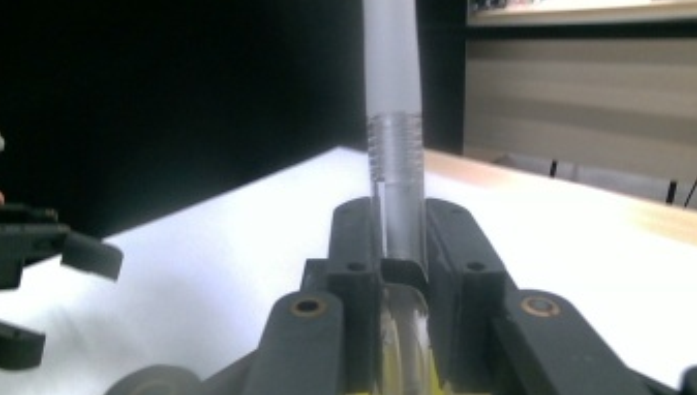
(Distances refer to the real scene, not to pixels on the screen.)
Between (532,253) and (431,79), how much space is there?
0.94 meters

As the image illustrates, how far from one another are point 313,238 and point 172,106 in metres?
0.79

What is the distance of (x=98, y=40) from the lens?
964 millimetres

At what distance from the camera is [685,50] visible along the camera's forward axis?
1130mm

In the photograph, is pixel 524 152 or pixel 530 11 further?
pixel 524 152

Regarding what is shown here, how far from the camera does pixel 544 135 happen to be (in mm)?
1492

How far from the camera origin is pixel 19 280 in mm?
302

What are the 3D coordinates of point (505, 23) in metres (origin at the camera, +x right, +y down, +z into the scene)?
(0.386, -0.426, 1.100)

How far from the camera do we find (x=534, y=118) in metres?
1.50

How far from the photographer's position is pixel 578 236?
0.36 meters

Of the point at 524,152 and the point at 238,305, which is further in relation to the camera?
the point at 524,152

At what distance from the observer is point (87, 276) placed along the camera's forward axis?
1.382 feet

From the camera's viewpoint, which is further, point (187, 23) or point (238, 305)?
point (187, 23)

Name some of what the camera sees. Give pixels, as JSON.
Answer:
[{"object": "stick", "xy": [396, 168]}]

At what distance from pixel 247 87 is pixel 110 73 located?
0.31 meters

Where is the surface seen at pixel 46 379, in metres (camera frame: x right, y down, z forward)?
(-0.203, 0.123, 0.302)

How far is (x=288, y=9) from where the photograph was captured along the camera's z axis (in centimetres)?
117.9

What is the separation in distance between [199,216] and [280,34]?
80.1 centimetres
